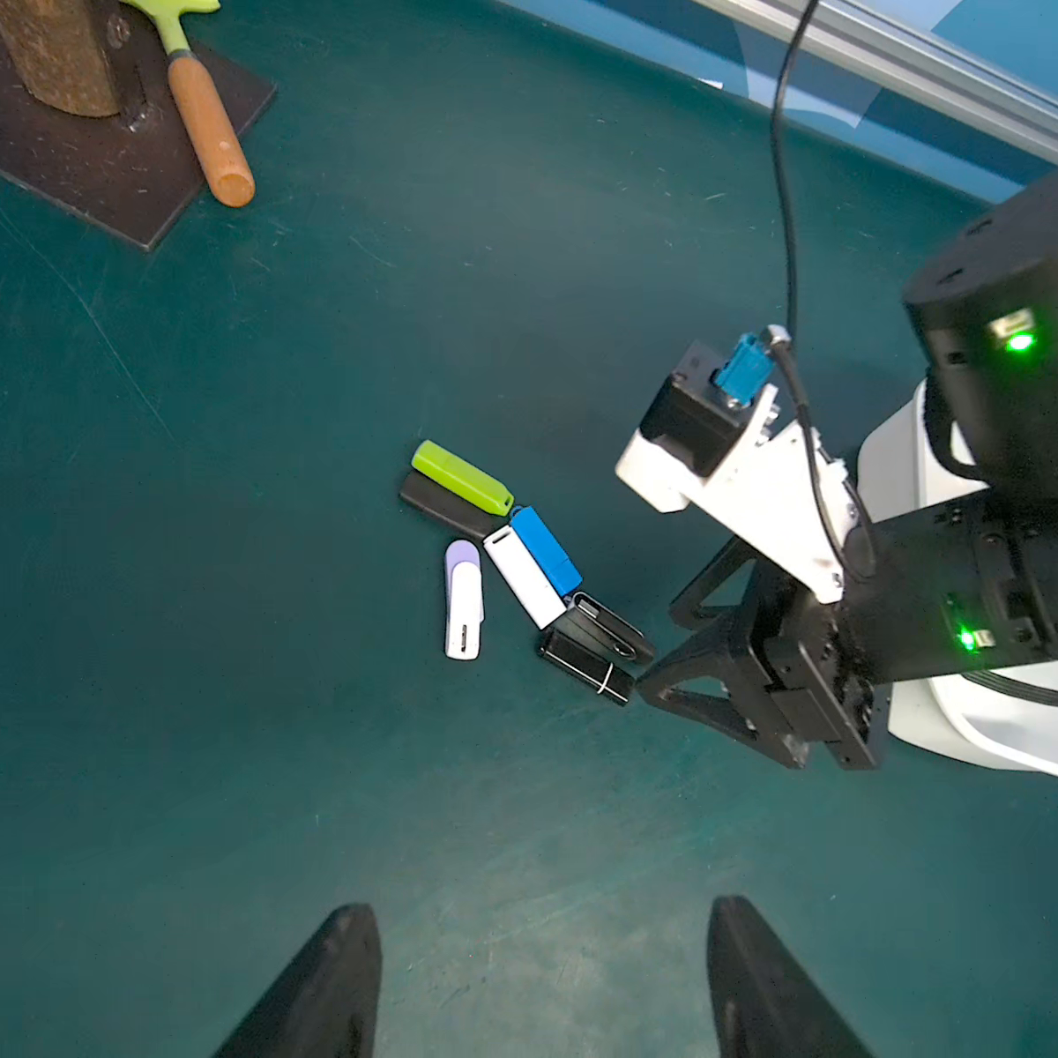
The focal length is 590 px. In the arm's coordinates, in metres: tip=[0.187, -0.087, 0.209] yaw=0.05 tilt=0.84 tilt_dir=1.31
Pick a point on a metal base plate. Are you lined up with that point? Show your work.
Metal base plate: pixel (120, 174)
Spot straight below the gripper: (411, 807)
Error right in the picture ~ -0.173 m
Error up in the picture ~ 0.297 m
Picture right, in the arm's axes = (cos(yaw), sin(yaw)) = (cos(0.05), sin(0.05)) = (0.999, 0.050)
Picture up, in the arm's axes = (-sin(yaw), cos(yaw)) = (-0.050, 0.999)
Move = error right * picture right + error up * picture up = -0.173 * (0.999, 0.050) + 0.297 * (-0.050, 0.999) = (-0.188, 0.288) m
Goal = tip + move = (0.187, -0.087) + (-0.188, 0.288) = (-0.001, 0.201) m
Length of the move = sqrt((-0.188)**2 + 0.288**2) = 0.344 m
Lined up (within 0.02 m)? 0.344 >= 0.02, so no
